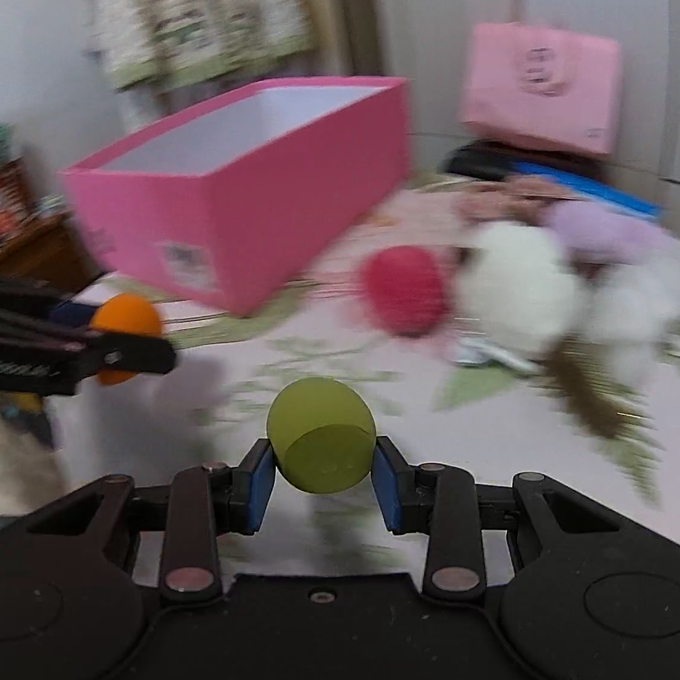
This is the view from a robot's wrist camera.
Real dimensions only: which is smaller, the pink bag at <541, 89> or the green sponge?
the green sponge
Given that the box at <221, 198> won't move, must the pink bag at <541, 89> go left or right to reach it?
left
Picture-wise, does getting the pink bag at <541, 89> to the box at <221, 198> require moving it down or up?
down
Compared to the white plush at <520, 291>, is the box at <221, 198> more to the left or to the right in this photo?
left
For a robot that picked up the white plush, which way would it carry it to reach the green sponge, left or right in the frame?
left
